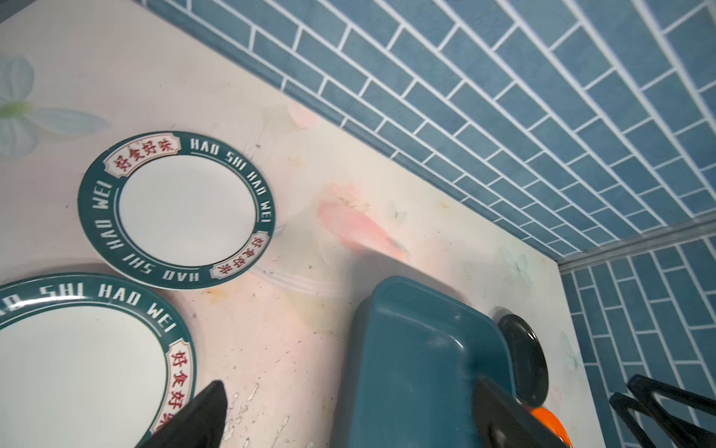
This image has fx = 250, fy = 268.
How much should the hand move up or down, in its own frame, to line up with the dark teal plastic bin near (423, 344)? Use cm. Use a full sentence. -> The up/down move of the end effector in its own frame that lines it up with the dark teal plastic bin near (423, 344) is 21 centimetres down.
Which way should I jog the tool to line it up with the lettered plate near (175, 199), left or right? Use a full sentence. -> Compared with the jaws, the lettered plate near (175, 199) is off to the left.
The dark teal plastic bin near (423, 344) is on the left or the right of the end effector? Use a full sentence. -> The lateral correction needed for the dark teal plastic bin near (423, 344) is to the right.
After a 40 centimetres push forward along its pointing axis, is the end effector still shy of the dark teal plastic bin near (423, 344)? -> No.
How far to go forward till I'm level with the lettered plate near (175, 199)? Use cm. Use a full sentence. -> Ignoring sideways offset, the lettered plate near (175, 199) is ahead of the fingertips along the approach axis by 22 centimetres.
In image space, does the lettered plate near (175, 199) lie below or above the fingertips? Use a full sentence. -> The lettered plate near (175, 199) appears above the fingertips in the image.
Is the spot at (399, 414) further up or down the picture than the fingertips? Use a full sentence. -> In the picture, the spot at (399, 414) appears further down.
